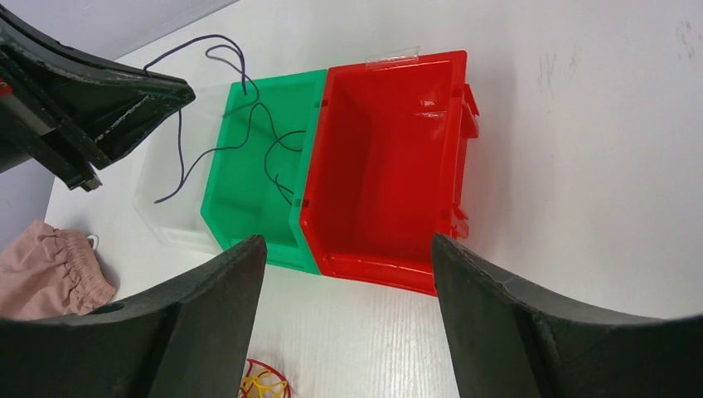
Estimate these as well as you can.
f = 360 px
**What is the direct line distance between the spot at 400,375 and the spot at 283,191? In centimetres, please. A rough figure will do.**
22

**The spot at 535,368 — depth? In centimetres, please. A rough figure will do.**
7

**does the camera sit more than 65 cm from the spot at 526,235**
no

